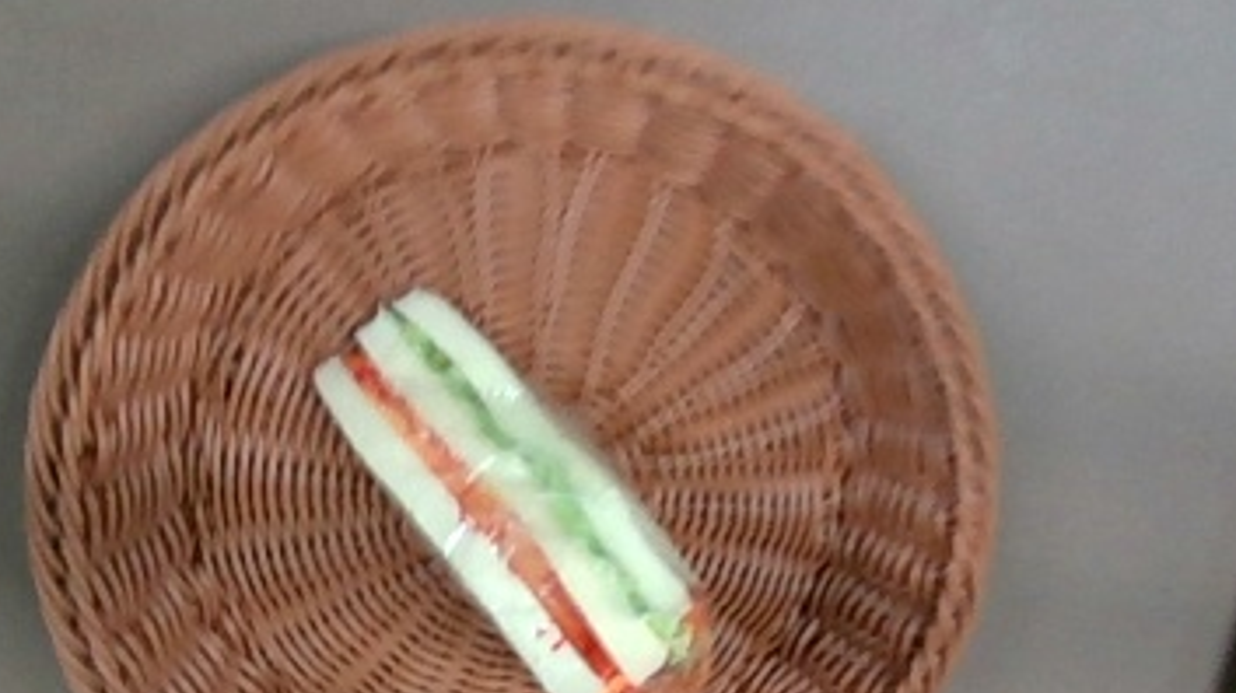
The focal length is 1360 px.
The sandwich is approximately 5.1 cm in width.
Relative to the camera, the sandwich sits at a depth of 37.6 cm.
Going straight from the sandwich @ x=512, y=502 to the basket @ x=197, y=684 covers 13.8 cm.
